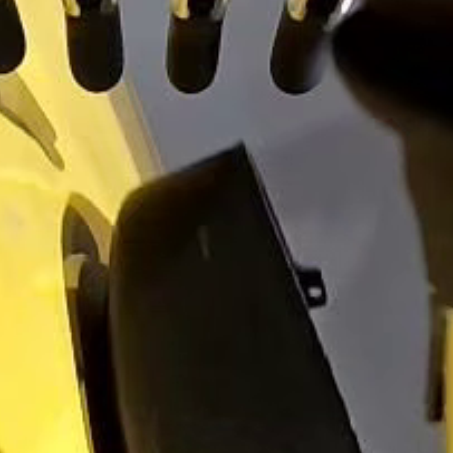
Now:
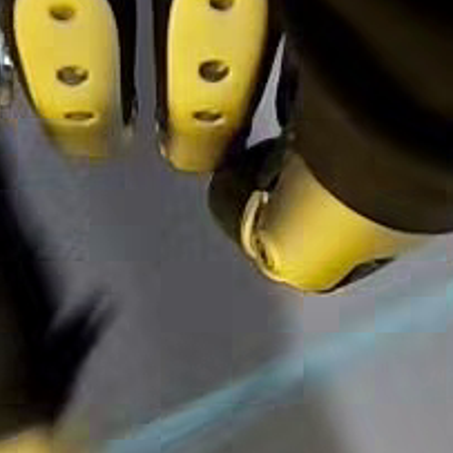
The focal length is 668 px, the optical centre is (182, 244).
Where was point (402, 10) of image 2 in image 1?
on the gripper
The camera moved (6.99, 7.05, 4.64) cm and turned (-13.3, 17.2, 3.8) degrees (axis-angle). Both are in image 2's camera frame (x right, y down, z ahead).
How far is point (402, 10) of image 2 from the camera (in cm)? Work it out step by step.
Same point in image 1: it moves with the camera, so can't triangulate
Depth ≈ 5.6 cm
